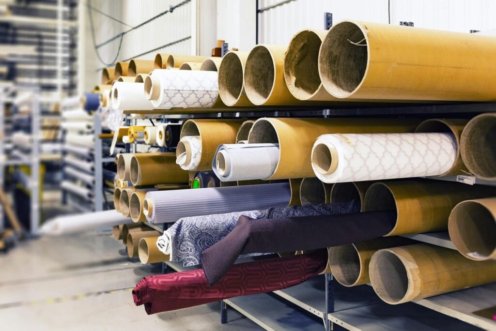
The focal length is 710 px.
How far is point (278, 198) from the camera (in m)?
2.81
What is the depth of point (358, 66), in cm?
215.6
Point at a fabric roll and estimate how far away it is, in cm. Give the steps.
Location: (221, 225)
Edge pixels: (157, 246), (353, 201)
Apparent size = √((353 − 157)² + (246 − 201)²) = 201 px
True size ≈ 70.2 cm
Distance from the camera = focal length × true size ÷ apparent size = 710 × 70.2 ÷ 201 = 248.0 cm
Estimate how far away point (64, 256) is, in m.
1.44
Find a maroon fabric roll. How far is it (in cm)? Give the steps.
Location: (292, 237)
Edge pixels: (201, 253), (395, 216)
Apparent size = √((395 − 201)² + (253 − 216)²) = 197 px
True size ≈ 63.5 cm
Distance from the camera = focal length × true size ÷ apparent size = 710 × 63.5 ÷ 197 = 228.9 cm
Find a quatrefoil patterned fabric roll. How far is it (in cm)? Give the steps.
Location: (381, 156)
Edge pixels: (311, 160), (455, 152)
Apparent size = √((455 − 311)² + (160 − 152)²) = 144 px
True size ≈ 43.9 cm
Distance from the camera = focal length × true size ÷ apparent size = 710 × 43.9 ÷ 144 = 216.5 cm
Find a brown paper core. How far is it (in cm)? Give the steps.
Location: (343, 59)
Edge pixels: (338, 97), (348, 22)
Apparent size = √((348 − 338)² + (97 − 22)²) = 76 px
True size ≈ 22.5 cm
Distance from the camera = focal length × true size ÷ apparent size = 710 × 22.5 ÷ 76 = 210.2 cm
